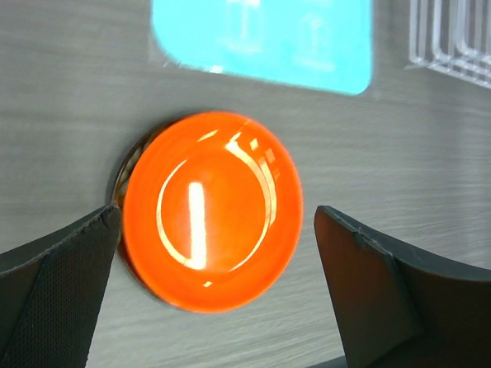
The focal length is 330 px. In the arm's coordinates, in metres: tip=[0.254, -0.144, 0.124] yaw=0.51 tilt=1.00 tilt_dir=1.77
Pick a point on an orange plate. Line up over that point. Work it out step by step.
Orange plate: pixel (213, 207)
Where the gripper would land: (161, 203)
Offset right in the picture ≈ 0.044 m
Offset up in the picture ≈ -0.005 m
Picture right, in the arm's axes = (cos(yaw), sin(yaw)) = (cos(0.51), sin(0.51)) = (0.873, 0.488)
Picture up, in the arm's axes = (-sin(yaw), cos(yaw)) = (-0.488, 0.873)
Move = offset right × picture right + offset up × picture up = 0.044 × (0.873, 0.488) + (-0.005) × (-0.488, 0.873) = (0.041, 0.017) m
Goal = tip + move = (0.254, -0.144) + (0.041, 0.017) = (0.295, -0.127) m
Length of the move = √(0.041² + 0.017²) = 0.044 m
Lined up before the move (within 0.02 m)? 0.044 ≥ 0.02, so no
